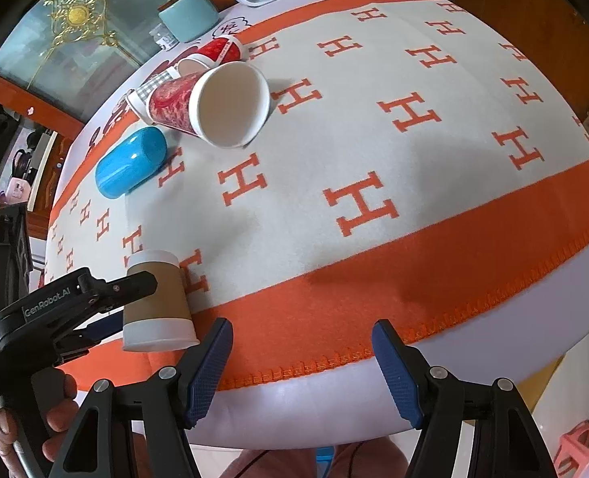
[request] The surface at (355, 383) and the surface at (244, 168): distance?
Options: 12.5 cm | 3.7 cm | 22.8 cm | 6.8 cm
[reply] 22.8 cm
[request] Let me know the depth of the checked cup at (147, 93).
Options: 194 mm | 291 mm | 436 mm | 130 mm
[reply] 291 mm
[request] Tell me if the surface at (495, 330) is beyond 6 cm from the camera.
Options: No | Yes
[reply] Yes
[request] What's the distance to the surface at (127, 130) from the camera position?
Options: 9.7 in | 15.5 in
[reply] 15.5 in
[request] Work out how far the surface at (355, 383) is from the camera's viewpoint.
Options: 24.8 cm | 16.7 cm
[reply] 16.7 cm
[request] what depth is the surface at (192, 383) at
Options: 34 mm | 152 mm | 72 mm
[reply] 72 mm
